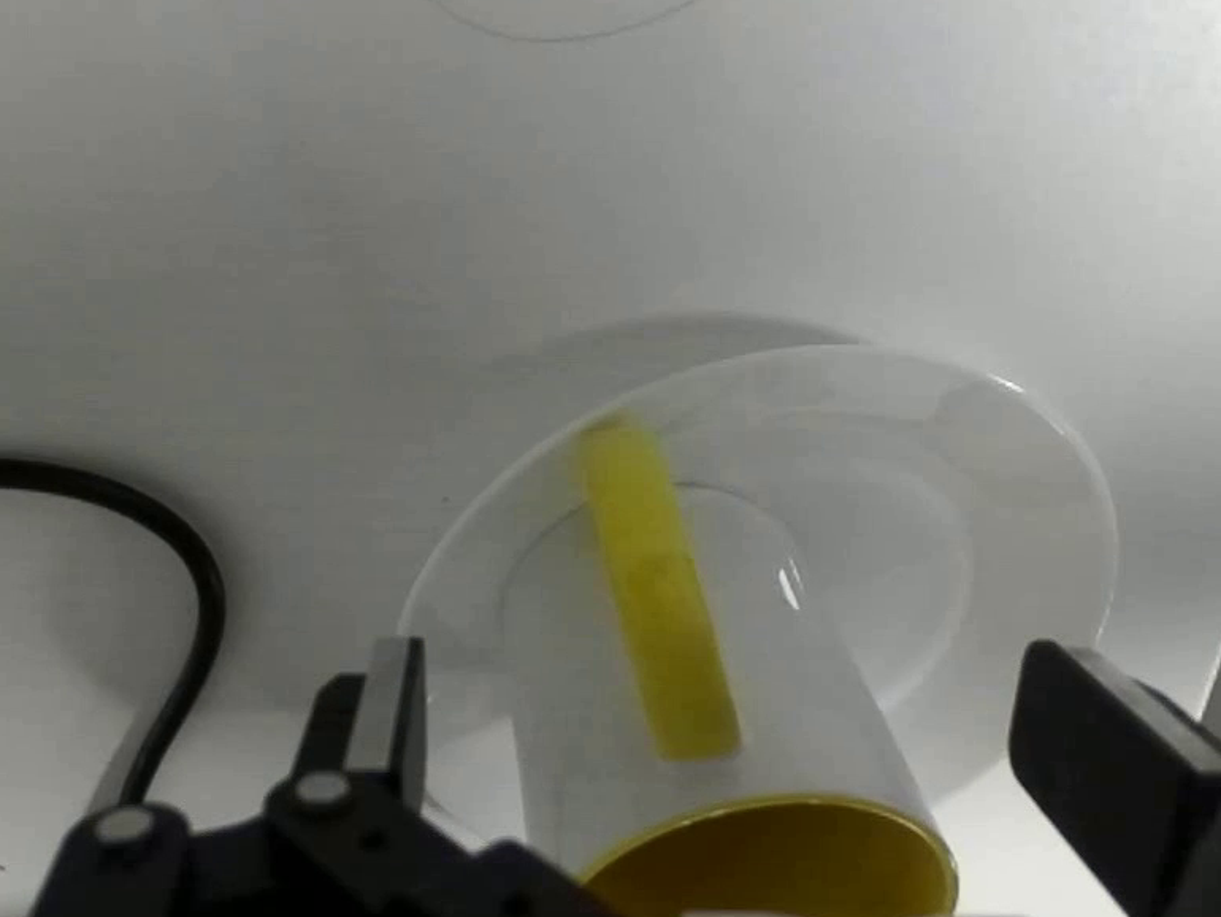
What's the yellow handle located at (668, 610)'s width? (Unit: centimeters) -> 1.6 cm
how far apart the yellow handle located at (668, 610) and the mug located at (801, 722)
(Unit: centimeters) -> 3.7 cm
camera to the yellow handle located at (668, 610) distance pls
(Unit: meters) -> 0.195 m
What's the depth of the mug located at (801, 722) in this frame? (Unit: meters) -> 0.210 m
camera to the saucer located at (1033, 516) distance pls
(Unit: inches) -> 11.3 in
